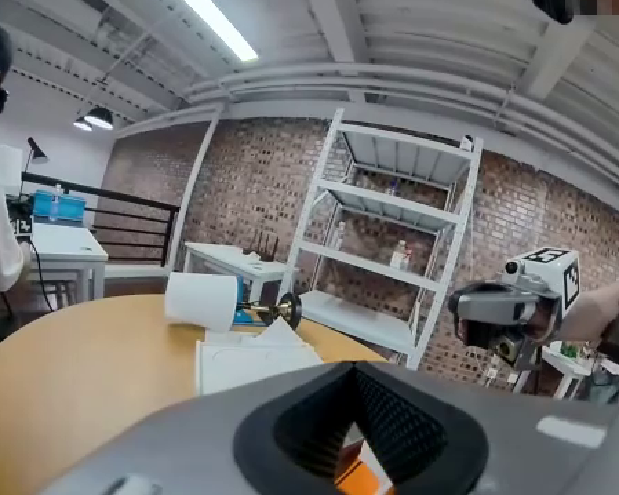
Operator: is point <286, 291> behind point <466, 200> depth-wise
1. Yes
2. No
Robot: 1
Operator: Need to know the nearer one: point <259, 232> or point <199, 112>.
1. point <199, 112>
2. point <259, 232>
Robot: 2
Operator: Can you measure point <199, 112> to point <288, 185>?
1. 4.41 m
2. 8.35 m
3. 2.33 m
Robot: 3
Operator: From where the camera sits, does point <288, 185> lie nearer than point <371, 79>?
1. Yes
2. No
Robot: 2
